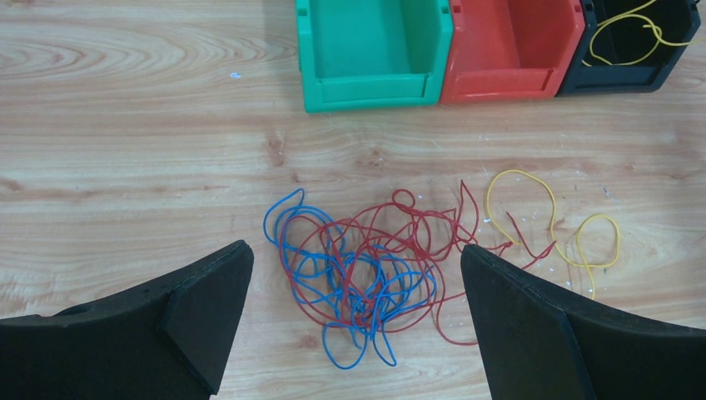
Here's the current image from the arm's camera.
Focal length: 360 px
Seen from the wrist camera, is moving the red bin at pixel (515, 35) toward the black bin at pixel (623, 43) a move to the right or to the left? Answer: Right
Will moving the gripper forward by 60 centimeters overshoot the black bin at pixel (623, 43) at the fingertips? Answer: Yes
